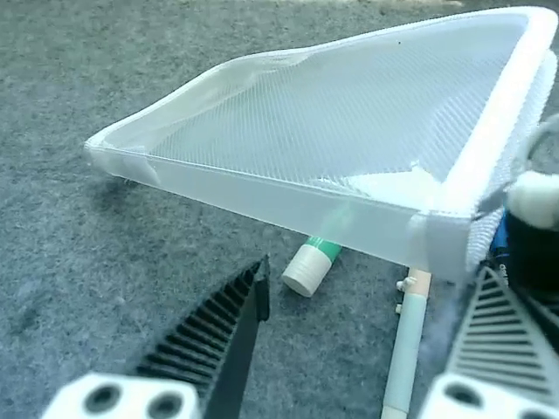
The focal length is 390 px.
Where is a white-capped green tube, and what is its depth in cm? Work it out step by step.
Position in the image: (311, 266)
Endpoints: (295, 254), (326, 274)
Apparent size = sqrt((326 - 295)^2 + (274 - 254)^2) = 37 px
Actual size ≈ 2.0 cm
Depth = focal length * actual size / apparent size = 390 * 2.0 / 37 = 21.1 cm
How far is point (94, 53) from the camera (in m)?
0.305
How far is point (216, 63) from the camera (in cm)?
30.2
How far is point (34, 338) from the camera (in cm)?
20.7
